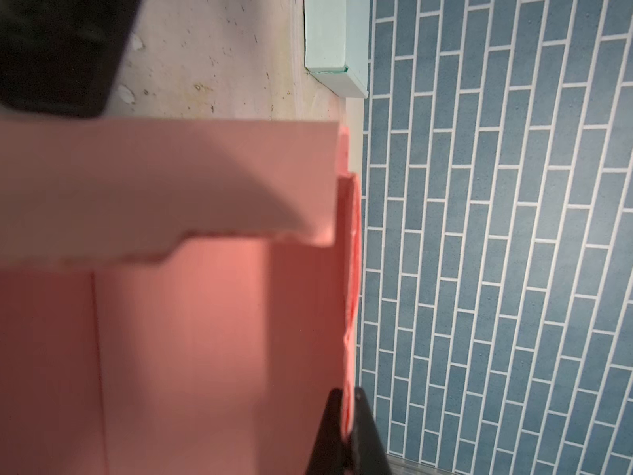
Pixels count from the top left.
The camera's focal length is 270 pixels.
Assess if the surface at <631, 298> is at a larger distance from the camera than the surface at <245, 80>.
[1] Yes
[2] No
1
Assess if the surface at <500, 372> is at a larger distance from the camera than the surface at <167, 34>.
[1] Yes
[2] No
1
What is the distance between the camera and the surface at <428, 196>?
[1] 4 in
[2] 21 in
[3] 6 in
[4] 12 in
2
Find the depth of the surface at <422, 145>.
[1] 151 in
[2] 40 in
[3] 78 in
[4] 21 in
4
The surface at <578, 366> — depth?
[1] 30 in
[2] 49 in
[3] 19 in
3
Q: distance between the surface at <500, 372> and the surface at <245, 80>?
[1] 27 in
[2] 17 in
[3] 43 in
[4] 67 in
1
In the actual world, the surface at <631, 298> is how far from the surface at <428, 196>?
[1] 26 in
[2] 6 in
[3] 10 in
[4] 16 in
4
